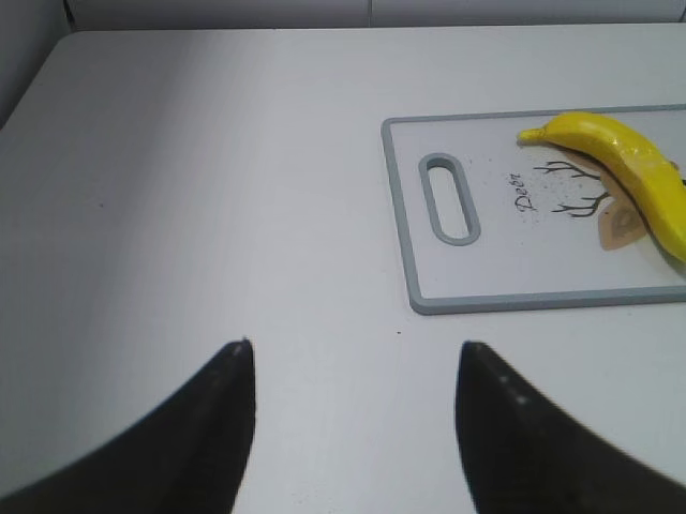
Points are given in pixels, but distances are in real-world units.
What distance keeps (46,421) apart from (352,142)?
335 mm

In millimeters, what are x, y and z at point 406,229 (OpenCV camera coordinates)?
(50, -10, 431)

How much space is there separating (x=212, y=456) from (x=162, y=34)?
2.129ft

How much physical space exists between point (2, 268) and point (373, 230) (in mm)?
294

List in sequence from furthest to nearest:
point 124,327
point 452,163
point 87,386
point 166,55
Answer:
point 166,55
point 452,163
point 124,327
point 87,386

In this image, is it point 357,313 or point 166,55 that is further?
point 166,55

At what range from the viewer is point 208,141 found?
0.511 meters

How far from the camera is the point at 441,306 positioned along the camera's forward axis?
38.4 centimetres

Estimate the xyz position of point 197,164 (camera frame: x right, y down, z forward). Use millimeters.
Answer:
(-138, -72, 491)

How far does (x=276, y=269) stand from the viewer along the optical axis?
0.414m

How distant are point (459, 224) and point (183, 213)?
0.767 ft

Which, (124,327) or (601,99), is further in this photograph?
(601,99)

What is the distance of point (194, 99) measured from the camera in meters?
0.555

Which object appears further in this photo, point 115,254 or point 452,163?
point 452,163

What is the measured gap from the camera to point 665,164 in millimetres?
433

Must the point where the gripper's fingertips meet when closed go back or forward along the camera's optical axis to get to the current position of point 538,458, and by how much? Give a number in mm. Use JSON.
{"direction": "back", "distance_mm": 44}

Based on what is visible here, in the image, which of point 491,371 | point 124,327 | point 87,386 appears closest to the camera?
point 491,371

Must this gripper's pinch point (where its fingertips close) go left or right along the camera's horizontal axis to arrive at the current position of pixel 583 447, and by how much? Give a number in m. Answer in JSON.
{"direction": "right", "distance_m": 0.032}

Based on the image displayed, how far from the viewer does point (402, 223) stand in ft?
1.433

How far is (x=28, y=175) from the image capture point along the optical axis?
1.582ft

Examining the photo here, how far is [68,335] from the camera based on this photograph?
1.235 ft

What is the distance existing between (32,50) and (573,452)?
692mm

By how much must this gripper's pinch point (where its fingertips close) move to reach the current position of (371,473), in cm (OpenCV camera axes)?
(1.3, 10.7, 19.7)

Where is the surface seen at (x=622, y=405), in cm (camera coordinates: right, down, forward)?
(17.9, 10.6, 34.4)

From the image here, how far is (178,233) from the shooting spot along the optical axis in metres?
0.437

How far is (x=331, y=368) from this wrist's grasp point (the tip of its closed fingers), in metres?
0.246

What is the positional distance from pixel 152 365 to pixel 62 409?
5.9 centimetres
